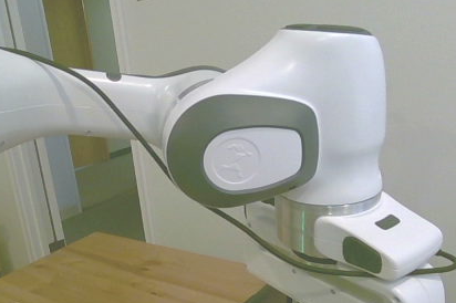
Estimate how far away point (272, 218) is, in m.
0.426
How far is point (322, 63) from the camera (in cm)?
29.8
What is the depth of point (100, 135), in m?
0.415
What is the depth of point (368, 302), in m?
0.346
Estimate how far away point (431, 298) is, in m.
0.313
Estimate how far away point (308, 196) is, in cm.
33.7
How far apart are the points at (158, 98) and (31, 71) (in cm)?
11.6
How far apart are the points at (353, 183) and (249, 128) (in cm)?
9.9
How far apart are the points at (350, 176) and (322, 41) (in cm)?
10.2
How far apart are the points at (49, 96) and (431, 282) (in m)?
0.335
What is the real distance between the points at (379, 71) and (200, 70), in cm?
15.9
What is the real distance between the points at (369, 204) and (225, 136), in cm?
13.3
